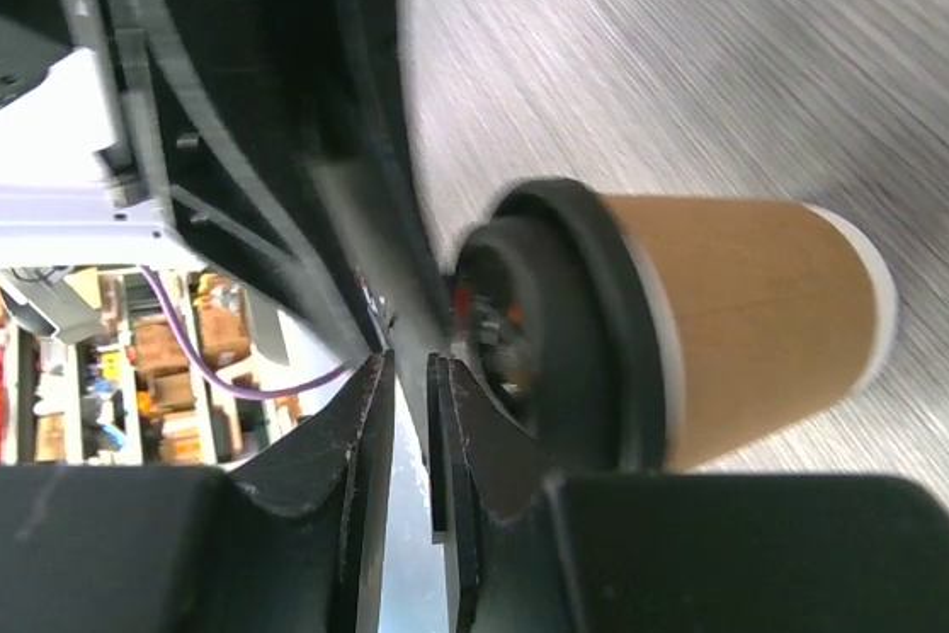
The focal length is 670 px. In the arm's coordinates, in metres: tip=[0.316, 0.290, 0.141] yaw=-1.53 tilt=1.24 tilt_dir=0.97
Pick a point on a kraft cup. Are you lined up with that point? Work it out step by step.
Kraft cup: pixel (771, 296)
Where the gripper would land, going straight down: (499, 355)
Offset right in the image: about 0.026 m
Offset up in the image: about 0.015 m
Image right, in the arm's axes = (cos(yaw), sin(yaw)) = (cos(-1.53), sin(-1.53)) = (0.041, -0.999)
Image up, in the arm's axes = (-sin(yaw), cos(yaw)) = (0.999, 0.041)
Move = offset right * image right + offset up * image up = 0.026 * (0.041, -0.999) + 0.015 * (0.999, 0.041) = (0.016, -0.025) m
Goal = tip + move = (0.316, 0.290) + (0.016, -0.025) = (0.332, 0.265) m
Distance to move = sqrt(0.016^2 + (-0.025)^2) = 0.030 m
Lined up (within 0.02 m)? 0.030 >= 0.02, so no
